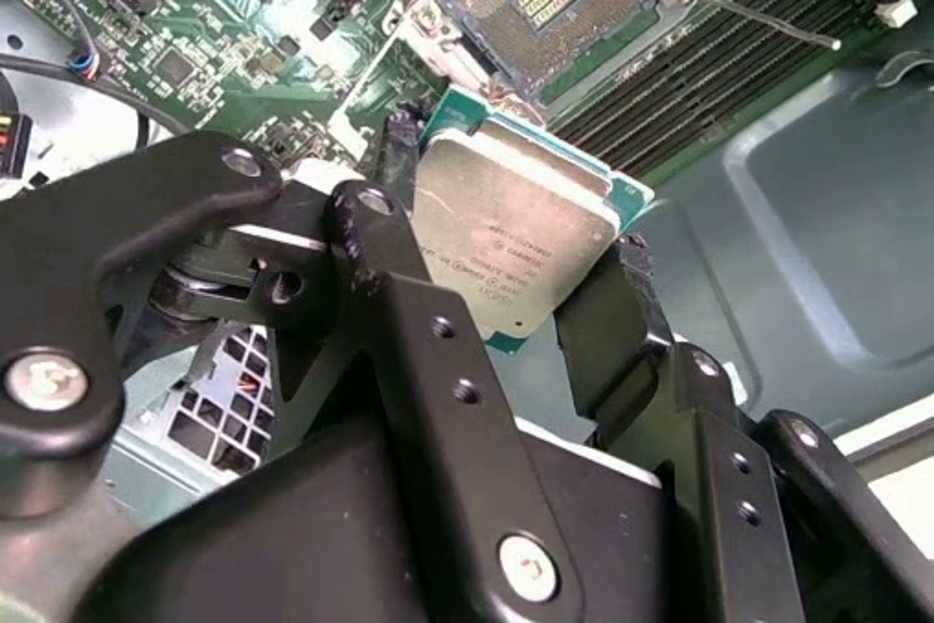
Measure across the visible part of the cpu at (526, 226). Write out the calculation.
Actual span ≈ 4.5 cm
Opposite edges: (425, 133), (583, 278)
Span in the image = √((583 − 425)² + (278 − 133)²) = 214 px
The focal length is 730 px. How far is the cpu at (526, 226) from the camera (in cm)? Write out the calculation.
Depth = focal length × actual span ÷ span in the image = 730 × 4.5 ÷ 214 = 15.4 cm
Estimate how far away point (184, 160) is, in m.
0.100
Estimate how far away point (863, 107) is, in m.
0.254
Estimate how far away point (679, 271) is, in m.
0.260
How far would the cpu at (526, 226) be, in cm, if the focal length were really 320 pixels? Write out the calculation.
Depth = focal length × actual span ÷ span in the image = 320 × 4.5 ÷ 214 = 6.7 cm
